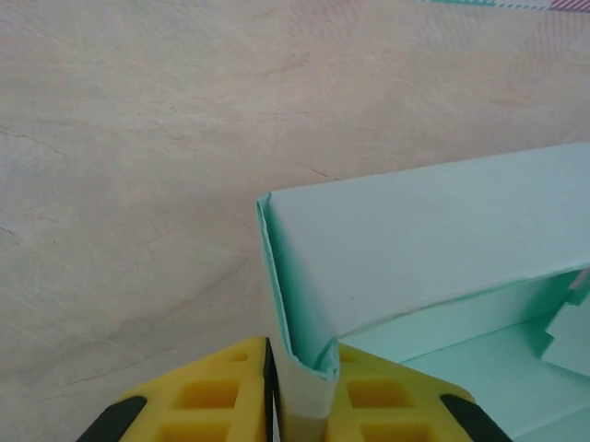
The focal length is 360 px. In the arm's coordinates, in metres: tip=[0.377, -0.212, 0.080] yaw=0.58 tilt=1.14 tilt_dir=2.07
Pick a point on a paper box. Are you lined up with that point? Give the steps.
Paper box: at (433, 235)
Spot straight below the gripper: (292, 359)
Offset right in the image ≈ 0.020 m
Offset up in the image ≈ 0.011 m
Image right, in the arm's axes = (cos(yaw), sin(yaw)) = (cos(0.58), sin(0.58)) = (0.836, 0.548)
Image up, in the arm's axes = (-sin(yaw), cos(yaw)) = (-0.548, 0.836)
Move = offset right * image right + offset up * image up = 0.020 * (0.836, 0.548) + 0.011 * (-0.548, 0.836) = (0.011, 0.020) m
New position = tip + move = (0.377, -0.212) + (0.011, 0.020) = (0.388, -0.192) m
Distance to move = sqrt(0.011^2 + 0.020^2) = 0.023 m
Lined up (within 0.02 m)? 0.023 >= 0.02, so no
